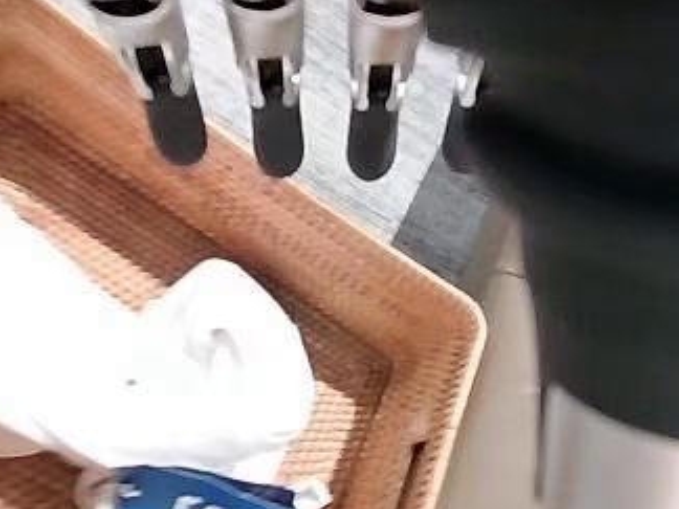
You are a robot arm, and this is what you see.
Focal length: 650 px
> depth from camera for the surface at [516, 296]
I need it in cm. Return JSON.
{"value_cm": 56.7}
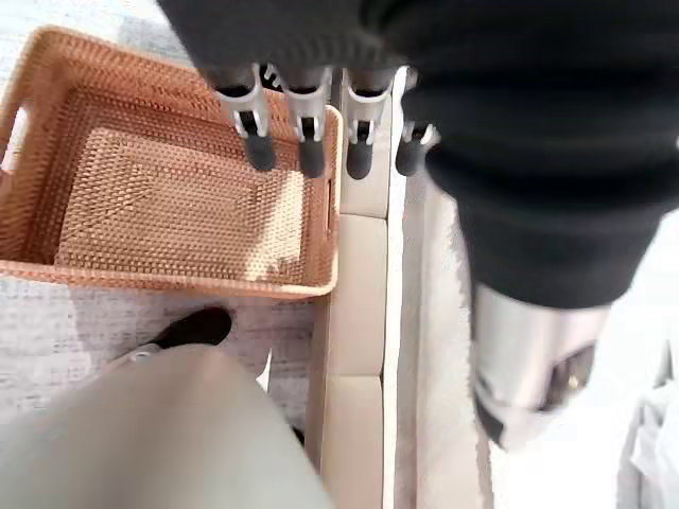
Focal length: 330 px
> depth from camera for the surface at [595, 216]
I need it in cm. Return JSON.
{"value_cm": 5.8}
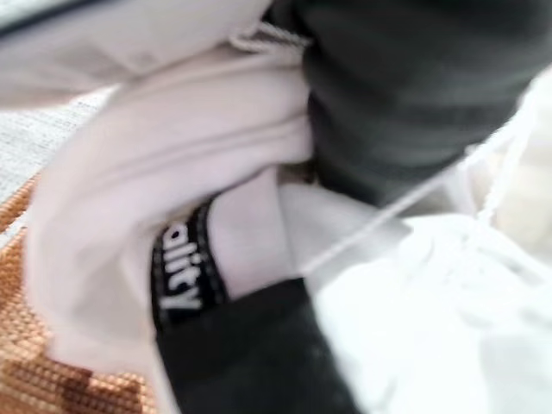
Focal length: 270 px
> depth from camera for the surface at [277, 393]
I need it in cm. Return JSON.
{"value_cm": 8.1}
